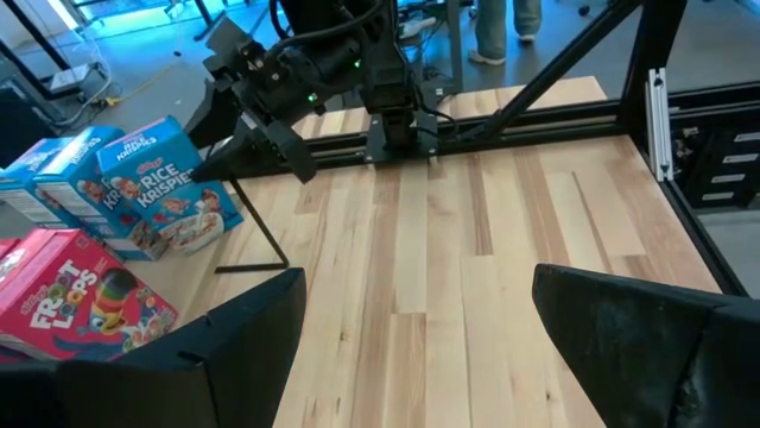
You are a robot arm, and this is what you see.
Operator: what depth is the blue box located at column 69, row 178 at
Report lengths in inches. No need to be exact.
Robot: 13 inches.
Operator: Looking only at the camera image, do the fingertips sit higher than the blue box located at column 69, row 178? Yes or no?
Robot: No.
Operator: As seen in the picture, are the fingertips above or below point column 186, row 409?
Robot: Above.
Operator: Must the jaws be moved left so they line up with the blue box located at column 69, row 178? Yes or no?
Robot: Yes.
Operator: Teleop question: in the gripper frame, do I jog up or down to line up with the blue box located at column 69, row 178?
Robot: Down.
